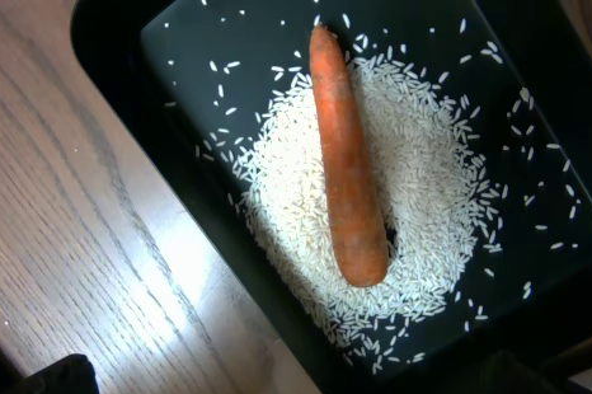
(1) Give me a length estimate for the carrot.
Solution: 129 mm
(2) Estimate the distance between the camera and the carrot.
Solution: 209 mm
(3) Not the length, the width: how wide is the carrot?
Solution: 23 mm
